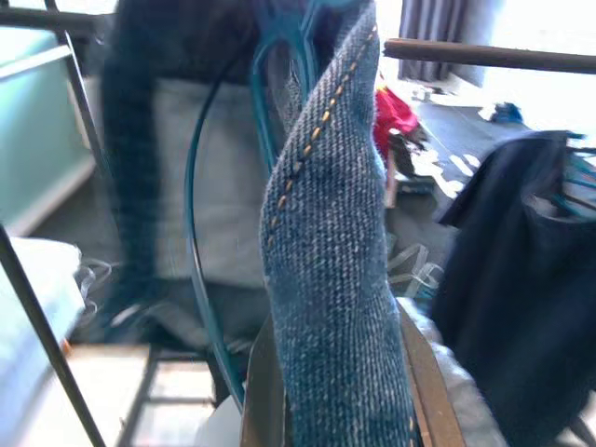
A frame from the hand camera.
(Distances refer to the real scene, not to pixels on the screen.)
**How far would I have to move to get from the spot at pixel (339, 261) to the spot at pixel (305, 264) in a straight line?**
0.5 centimetres.

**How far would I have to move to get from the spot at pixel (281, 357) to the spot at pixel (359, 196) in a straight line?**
3.0 centimetres.

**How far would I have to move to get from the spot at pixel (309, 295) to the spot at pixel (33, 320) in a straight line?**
63.7 centimetres.

